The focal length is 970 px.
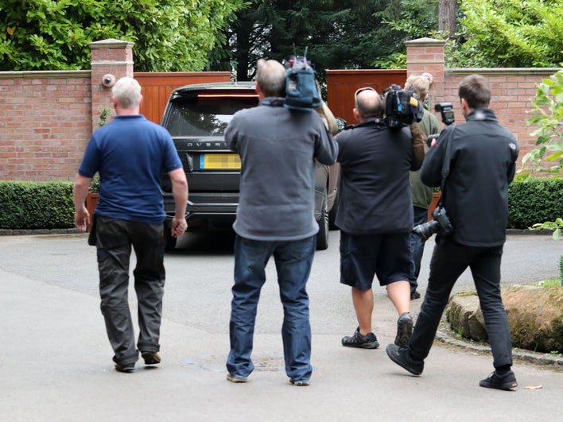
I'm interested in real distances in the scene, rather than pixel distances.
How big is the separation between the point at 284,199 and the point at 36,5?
1043cm

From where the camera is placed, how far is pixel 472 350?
262 inches

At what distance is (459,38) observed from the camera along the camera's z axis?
61.7ft

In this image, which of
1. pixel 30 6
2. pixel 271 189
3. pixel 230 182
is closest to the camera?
pixel 271 189

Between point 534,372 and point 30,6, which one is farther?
point 30,6

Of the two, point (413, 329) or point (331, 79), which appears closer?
point (413, 329)

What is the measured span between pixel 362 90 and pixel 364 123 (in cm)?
27

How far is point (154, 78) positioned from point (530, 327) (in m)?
9.53

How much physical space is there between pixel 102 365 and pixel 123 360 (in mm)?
314

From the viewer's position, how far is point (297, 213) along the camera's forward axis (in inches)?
223

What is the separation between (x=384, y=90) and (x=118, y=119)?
179 centimetres

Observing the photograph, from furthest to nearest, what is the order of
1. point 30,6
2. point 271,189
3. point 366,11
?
point 366,11
point 30,6
point 271,189

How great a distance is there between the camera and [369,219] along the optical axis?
6.37m

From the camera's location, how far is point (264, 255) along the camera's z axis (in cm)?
568

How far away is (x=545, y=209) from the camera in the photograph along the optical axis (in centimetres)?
1306

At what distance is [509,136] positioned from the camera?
5717 mm

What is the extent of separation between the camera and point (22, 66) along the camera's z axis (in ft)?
50.3

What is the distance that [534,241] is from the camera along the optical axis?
12255 millimetres

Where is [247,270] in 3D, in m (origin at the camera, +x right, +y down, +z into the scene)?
(-0.20, 0.35, 5.69)

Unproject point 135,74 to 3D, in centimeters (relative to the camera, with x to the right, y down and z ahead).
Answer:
(-222, -208, 1480)

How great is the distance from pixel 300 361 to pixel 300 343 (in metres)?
0.11

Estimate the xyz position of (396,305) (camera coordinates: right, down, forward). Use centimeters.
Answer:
(76, 63, 648)

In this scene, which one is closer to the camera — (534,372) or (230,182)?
(534,372)
